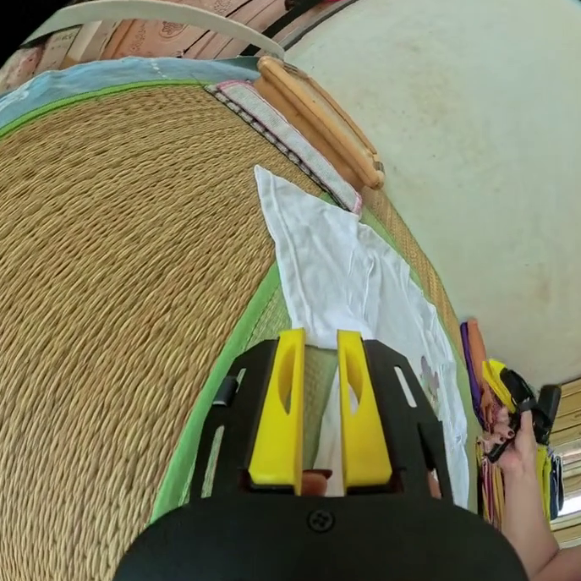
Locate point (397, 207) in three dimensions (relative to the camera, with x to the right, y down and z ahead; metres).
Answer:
(0.405, -0.343, 0.865)

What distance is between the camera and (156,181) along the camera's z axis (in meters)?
0.19

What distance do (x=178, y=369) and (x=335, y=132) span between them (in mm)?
495

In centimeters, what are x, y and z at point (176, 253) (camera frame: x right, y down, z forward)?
(-8.9, -3.2, 17.8)

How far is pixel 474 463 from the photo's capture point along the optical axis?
529 millimetres

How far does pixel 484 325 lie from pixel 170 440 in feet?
4.94

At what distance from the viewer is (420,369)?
42.4cm

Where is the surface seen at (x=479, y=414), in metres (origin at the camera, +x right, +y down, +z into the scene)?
(0.885, 0.542, 0.772)

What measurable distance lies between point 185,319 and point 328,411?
15.0cm

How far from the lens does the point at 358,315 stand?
1.027 feet

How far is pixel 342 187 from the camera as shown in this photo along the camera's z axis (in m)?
0.45

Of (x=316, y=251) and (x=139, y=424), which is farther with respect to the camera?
(x=316, y=251)

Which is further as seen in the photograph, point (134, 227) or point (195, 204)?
point (195, 204)

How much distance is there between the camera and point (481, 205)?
72.7 cm

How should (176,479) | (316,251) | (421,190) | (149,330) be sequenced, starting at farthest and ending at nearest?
(421,190) > (316,251) > (149,330) > (176,479)

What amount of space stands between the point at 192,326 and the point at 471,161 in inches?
39.49

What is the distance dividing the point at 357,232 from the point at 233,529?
1.420 ft

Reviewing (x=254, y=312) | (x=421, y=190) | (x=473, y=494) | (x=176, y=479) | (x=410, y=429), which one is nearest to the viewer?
(x=410, y=429)

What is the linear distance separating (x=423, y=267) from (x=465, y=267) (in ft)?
1.03

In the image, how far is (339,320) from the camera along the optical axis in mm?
272

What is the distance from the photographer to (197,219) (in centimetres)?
20.8

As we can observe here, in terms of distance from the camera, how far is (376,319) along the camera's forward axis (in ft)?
1.14
